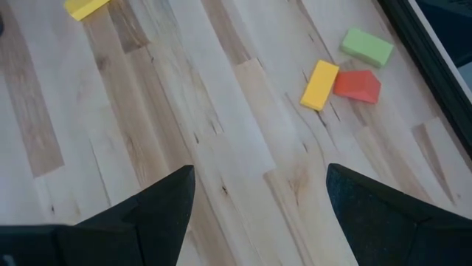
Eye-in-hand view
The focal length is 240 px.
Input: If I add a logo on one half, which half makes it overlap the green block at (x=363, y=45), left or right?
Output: Right
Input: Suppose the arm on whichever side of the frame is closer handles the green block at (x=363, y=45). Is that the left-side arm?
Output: No
